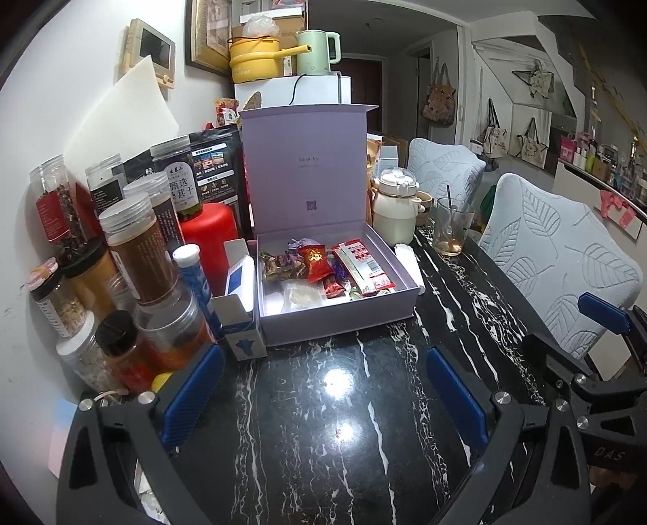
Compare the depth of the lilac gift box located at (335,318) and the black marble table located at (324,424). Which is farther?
lilac gift box
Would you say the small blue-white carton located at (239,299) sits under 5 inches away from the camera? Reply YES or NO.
NO
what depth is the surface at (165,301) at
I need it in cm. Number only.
21.9
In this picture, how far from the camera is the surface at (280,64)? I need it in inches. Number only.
31.8
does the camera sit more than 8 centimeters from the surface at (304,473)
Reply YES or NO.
YES
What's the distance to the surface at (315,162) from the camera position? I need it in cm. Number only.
40.7
